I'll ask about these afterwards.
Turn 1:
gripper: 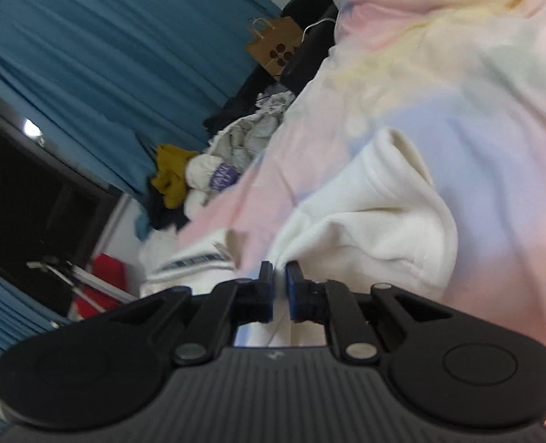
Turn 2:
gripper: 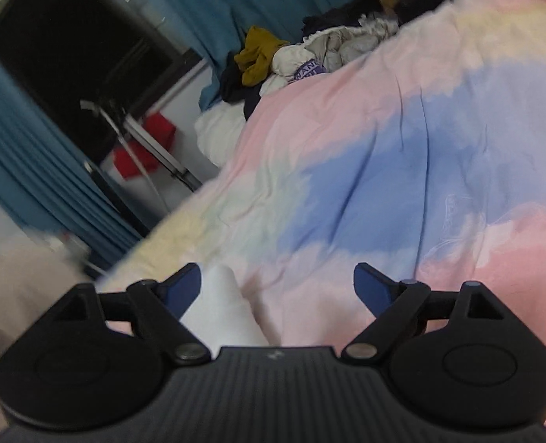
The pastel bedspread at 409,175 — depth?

About 30.2cm

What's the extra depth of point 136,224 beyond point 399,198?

About 105.2cm

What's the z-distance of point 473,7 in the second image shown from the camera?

About 37.9cm

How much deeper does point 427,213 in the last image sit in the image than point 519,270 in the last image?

About 9.8cm

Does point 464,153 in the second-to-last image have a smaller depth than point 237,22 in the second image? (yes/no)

Yes

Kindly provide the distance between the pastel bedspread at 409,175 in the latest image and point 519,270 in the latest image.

About 17.1cm

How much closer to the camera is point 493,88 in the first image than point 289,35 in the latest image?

104.3cm

